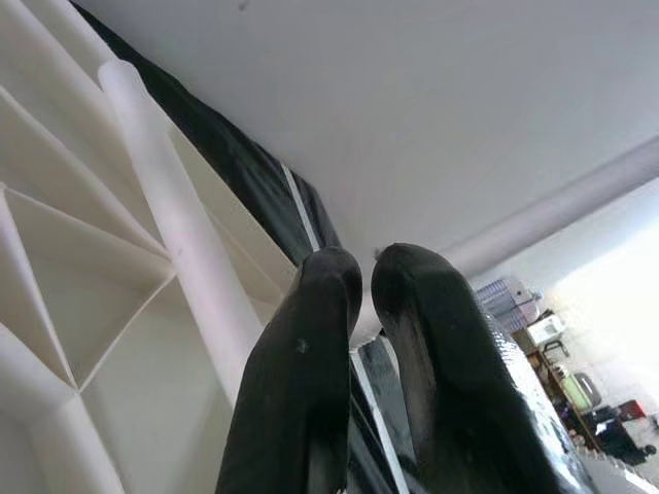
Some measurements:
Could you tell me how far apart point column 158, row 116 and point column 536, row 390 really are, in meters?
about 0.300 m
Camera-to-point column 7, row 396 range, in meters?
about 0.152 m
Which is further off, point column 324, row 280 or point column 25, row 344?
point column 25, row 344
What's the distance from my viewpoint to point column 536, row 390, in meters?
about 0.059 m
Report the depth value at point column 68, row 89. Report lengths in meters.
about 0.263 m
From where the camera is, is point column 158, row 116 the more distant one compared to point column 26, row 296? (yes/no)
yes
Estimate the true distance between point column 25, row 344 and point column 26, row 296. Report lengths in meters.
about 0.021 m
